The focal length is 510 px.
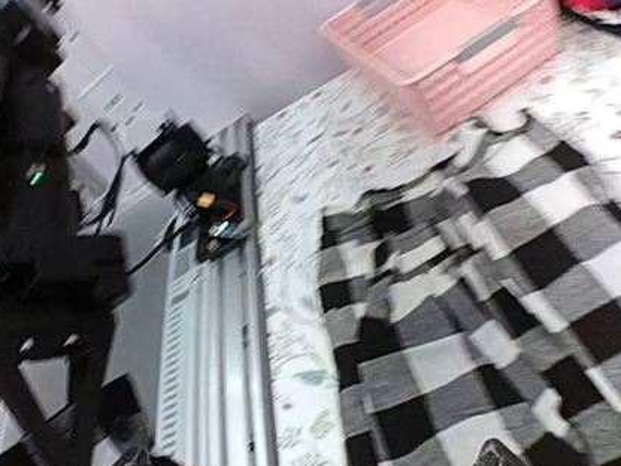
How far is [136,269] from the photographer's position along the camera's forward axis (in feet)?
2.249

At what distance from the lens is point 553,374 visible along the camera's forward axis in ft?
0.981

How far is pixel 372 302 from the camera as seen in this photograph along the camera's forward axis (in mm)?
411

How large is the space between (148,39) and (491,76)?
0.518 metres

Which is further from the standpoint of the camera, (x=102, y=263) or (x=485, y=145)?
(x=485, y=145)

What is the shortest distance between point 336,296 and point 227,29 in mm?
494

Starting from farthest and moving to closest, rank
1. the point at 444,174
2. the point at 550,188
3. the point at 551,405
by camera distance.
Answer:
1. the point at 444,174
2. the point at 550,188
3. the point at 551,405

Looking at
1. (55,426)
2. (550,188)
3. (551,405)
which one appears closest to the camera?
(55,426)

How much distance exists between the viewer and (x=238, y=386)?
0.459 meters

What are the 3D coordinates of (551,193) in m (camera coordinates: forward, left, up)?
(0.357, -0.183, 0.029)

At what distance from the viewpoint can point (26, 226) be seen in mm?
203

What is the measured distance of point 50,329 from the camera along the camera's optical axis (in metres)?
0.198

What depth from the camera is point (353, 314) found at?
16.25 inches

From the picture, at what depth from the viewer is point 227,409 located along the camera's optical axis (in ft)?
1.466

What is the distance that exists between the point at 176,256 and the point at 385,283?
34.2cm

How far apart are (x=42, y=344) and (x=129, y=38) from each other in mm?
653

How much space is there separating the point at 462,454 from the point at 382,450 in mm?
58

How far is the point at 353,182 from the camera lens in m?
0.565

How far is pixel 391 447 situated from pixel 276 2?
25.32 inches

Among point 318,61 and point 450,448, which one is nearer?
point 450,448

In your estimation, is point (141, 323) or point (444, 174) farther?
point (141, 323)

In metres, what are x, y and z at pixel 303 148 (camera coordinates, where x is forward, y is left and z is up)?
(0.670, 0.009, 0.112)

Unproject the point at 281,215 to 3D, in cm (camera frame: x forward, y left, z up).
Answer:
(59.7, 3.4, 2.0)
